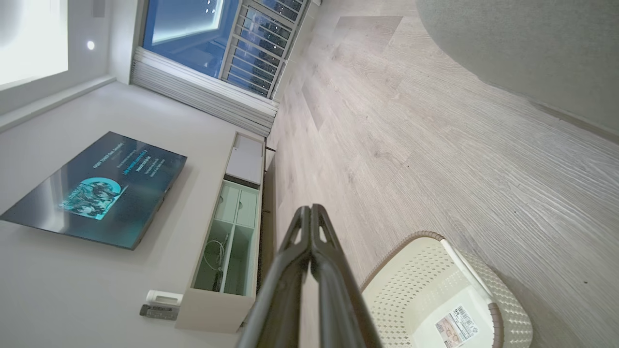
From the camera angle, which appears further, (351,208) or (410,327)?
(351,208)

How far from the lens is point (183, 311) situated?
4.017 ft

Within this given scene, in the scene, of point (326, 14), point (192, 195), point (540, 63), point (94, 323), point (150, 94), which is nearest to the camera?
point (540, 63)

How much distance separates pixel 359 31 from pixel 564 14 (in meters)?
1.65

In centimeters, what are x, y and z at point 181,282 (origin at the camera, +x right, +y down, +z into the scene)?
(-80.0, 68.4, 150.3)

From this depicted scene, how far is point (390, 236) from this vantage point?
0.74 meters

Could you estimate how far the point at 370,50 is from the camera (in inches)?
52.08

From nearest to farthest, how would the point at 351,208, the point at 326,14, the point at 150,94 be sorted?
1. the point at 351,208
2. the point at 326,14
3. the point at 150,94

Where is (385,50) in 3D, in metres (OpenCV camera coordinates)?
(0.372, -0.595, 1.155)

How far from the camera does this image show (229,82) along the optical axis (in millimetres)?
3978

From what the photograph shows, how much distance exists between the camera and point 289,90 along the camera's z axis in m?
3.44

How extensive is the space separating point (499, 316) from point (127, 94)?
13.821 feet

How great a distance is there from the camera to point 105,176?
1833 mm

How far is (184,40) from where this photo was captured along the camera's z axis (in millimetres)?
3670

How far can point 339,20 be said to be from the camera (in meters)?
2.13

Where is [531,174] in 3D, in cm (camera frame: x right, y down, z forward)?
(42.6, 0.0, 45.0)

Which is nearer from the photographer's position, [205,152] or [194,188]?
[194,188]

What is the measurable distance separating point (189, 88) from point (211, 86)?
1.054 feet

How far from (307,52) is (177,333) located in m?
3.06

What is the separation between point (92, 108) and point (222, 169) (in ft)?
6.28

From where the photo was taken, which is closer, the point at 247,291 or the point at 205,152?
the point at 247,291

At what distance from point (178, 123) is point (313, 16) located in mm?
2439

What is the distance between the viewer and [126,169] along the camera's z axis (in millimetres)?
1983
